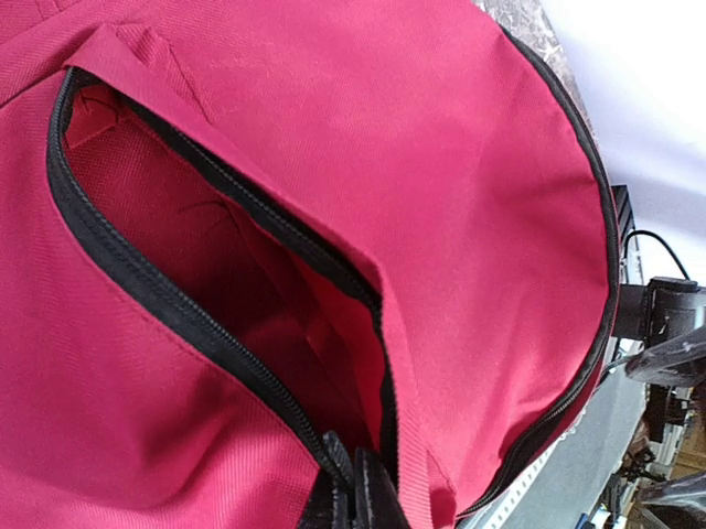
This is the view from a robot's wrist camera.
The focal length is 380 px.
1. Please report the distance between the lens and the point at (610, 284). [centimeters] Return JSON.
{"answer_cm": 18}
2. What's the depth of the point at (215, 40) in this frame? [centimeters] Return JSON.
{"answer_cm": 13}
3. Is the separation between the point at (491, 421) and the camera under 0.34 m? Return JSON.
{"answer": true}
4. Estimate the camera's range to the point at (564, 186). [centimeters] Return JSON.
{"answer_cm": 19}
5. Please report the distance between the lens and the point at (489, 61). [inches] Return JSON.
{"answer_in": 8}
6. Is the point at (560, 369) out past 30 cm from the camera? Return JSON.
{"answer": false}
